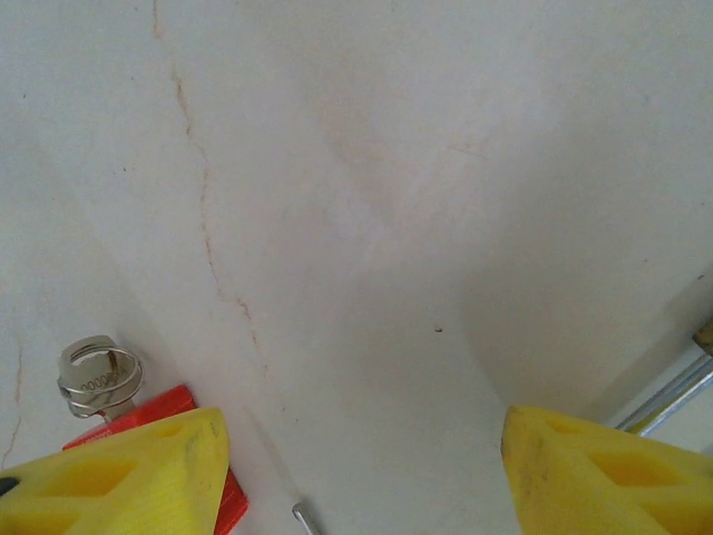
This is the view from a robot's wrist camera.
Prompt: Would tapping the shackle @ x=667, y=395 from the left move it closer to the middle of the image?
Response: no

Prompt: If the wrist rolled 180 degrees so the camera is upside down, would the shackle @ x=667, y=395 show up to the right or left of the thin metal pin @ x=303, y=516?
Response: left

